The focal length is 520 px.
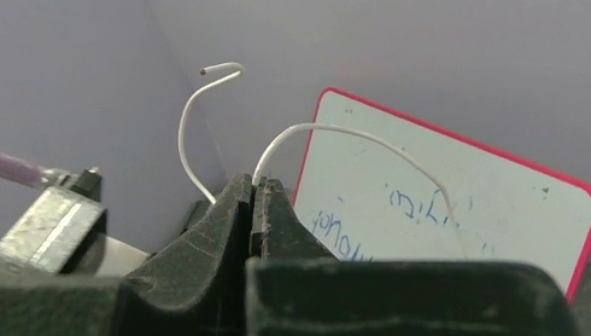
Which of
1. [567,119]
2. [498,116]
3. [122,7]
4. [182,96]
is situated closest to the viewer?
[567,119]

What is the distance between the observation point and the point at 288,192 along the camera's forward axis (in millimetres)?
1025

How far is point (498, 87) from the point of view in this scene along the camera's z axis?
62.5cm

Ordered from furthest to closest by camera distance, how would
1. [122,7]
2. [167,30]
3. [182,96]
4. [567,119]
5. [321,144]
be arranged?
1. [182,96]
2. [167,30]
3. [122,7]
4. [321,144]
5. [567,119]

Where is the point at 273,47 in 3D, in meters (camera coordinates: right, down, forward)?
(-0.036, -0.188, 0.806)

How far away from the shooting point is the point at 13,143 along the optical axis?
765 millimetres

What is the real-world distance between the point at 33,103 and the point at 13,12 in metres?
0.14

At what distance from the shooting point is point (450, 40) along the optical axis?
2.034 feet

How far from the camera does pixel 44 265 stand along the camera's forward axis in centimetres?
18.6

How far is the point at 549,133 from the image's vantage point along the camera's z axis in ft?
2.06

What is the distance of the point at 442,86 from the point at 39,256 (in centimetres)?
57.6

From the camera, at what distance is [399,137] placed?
0.65m

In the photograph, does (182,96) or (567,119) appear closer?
(567,119)

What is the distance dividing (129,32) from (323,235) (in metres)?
0.48

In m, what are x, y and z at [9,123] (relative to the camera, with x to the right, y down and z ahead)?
(-0.424, -0.065, 0.755)

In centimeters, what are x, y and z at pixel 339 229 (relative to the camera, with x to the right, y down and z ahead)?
(6.0, 8.2, 73.2)

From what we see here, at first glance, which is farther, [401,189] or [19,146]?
[19,146]

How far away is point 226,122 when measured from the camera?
1.02m

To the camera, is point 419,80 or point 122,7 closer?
point 419,80

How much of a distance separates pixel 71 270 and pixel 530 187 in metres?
0.44

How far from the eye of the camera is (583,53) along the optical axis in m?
0.54

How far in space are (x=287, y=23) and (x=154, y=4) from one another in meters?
0.30

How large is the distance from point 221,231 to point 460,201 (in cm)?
51.1
